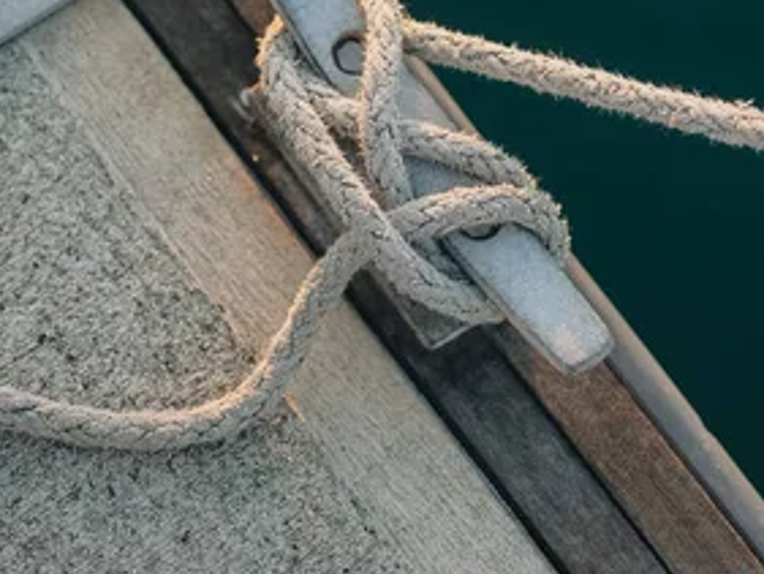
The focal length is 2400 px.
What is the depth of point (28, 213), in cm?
175.1
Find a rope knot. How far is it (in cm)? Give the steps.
Pixel: (401, 164)
Endpoints: (275, 20), (498, 316)
Size in the image = sqrt((498 - 275)**2 + (316 - 20)**2) = 371 px
Physical size ~ 26.0 cm
Distance from the camera = focal length * physical size / size in the image = 2400 * 26.0 / 371 = 168.2 cm
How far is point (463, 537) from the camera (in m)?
1.697
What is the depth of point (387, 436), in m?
1.717
